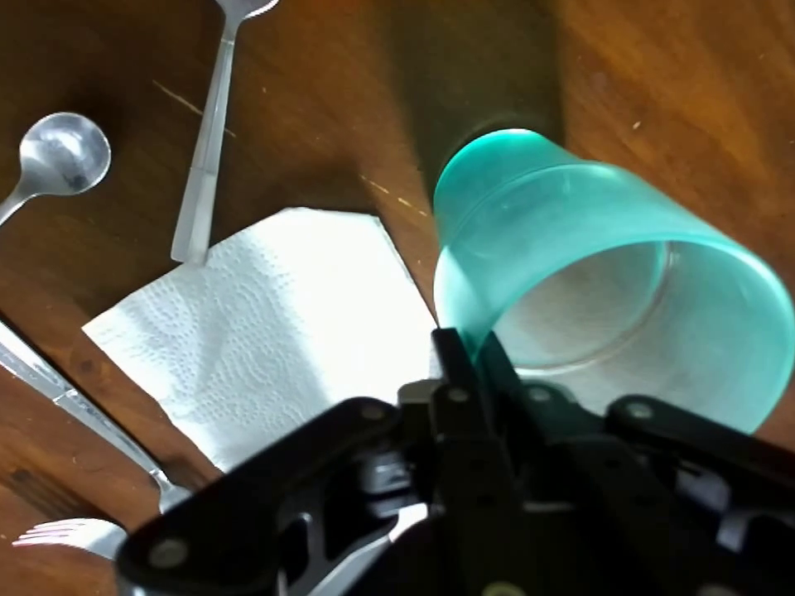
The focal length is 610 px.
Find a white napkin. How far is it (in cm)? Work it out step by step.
Location: (286, 324)
Edge pixels: (156, 400), (405, 268)
Size in pixels = √((405 - 156)² + (400 - 268)²) = 282 px
Real size ≈ 14.5 cm
Depth = focal length × real size / size in pixels = 610 × 14.5 / 282 = 31.4 cm
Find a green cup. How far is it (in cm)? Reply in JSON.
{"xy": [567, 206], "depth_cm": 16.2}
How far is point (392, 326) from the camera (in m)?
0.315
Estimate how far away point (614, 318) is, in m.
0.209
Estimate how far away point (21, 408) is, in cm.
30.3
